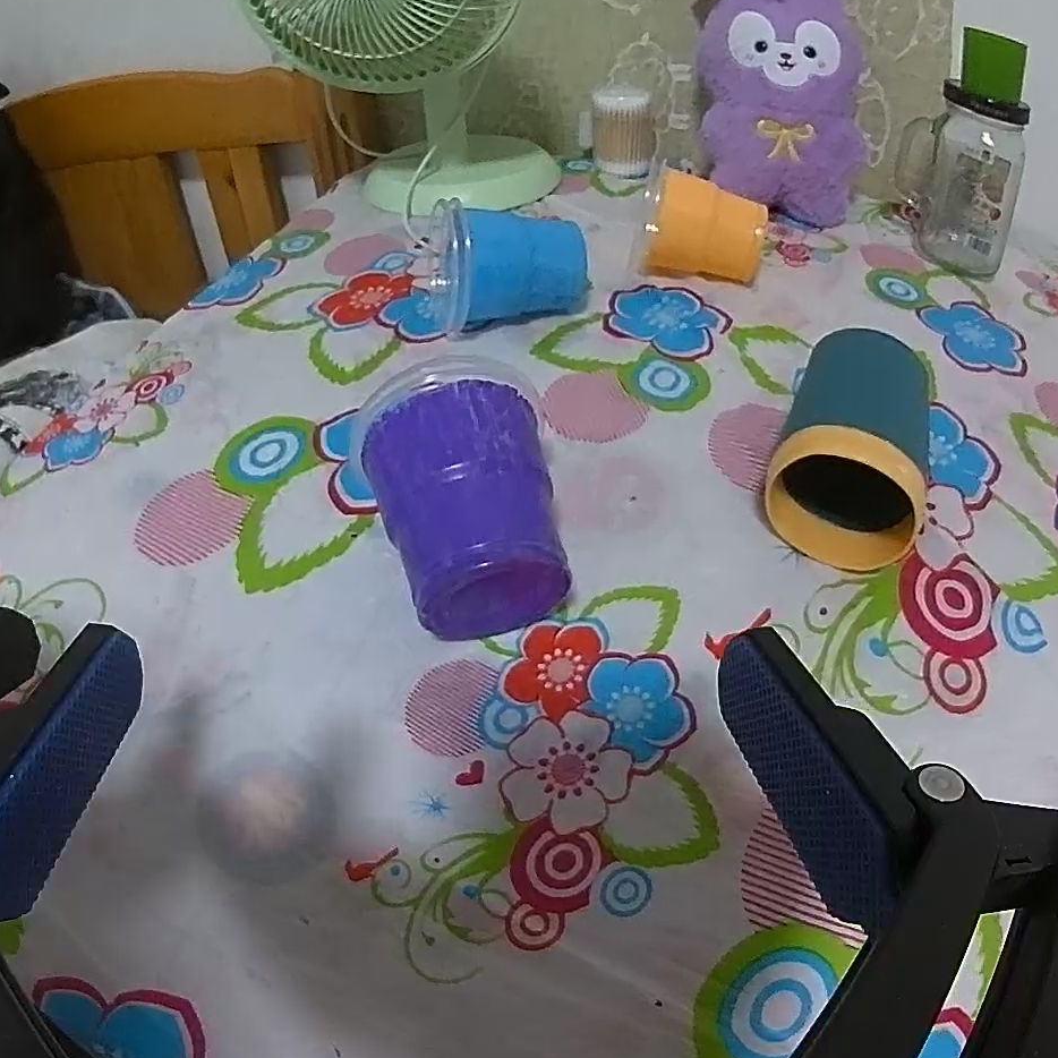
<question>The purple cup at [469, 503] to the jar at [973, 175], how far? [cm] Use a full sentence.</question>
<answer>The estimated distance from the jar at [973, 175] to the purple cup at [469, 503] is 45.4 cm.</answer>
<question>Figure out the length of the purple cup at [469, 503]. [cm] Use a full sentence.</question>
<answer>From one end to the other, the purple cup at [469, 503] is roughly 9.1 cm.</answer>
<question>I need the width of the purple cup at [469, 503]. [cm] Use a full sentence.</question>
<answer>The physical width of the purple cup at [469, 503] comes out to 5.9 cm.</answer>
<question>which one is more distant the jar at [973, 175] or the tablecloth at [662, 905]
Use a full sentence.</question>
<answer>From the camera's viewpoint, the farther of the jar at [973, 175] and the tablecloth at [662, 905] is the jar.</answer>
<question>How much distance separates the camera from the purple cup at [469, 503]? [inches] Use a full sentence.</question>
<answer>The purple cup at [469, 503] has a depth from the camera of 8.8 in.</answer>
